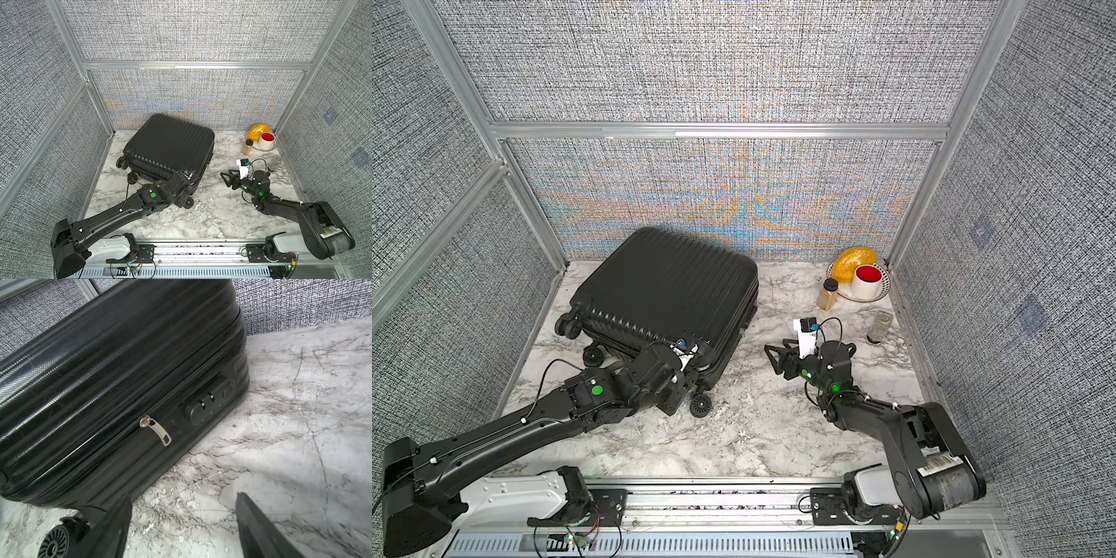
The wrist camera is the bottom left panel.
Would moving the gripper 7 inches in its pointing direction leave it still before the black zipper track at x=195, y=375? Write 1 for yes and 0 for no.
Answer: 0
In the wrist cam, what up/down offset separates the end effector's pointing axis from the black zipper track at x=195, y=375? Report lengths in inches.
Answer: 1.8 up
gripper-frame offset to the combination lock at x=208, y=402? Report lengths in inches.
Answer: 1.2 to the right; 0.4 up; 5.1 forward
Would the gripper have to move left or right to meet the black zipper track at x=195, y=375?
Answer: right
